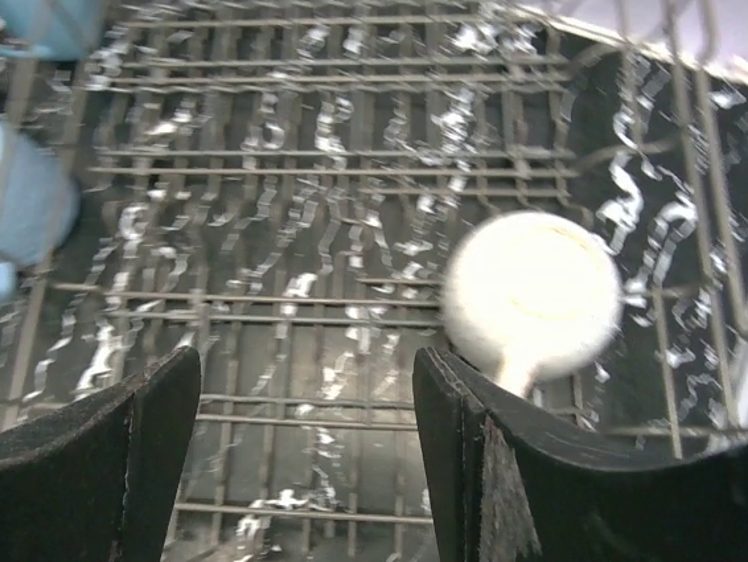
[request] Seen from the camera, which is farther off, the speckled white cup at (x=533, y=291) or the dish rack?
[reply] the dish rack
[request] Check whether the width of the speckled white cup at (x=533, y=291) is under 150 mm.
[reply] yes
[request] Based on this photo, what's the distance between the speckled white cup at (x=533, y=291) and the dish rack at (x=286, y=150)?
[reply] 231 mm
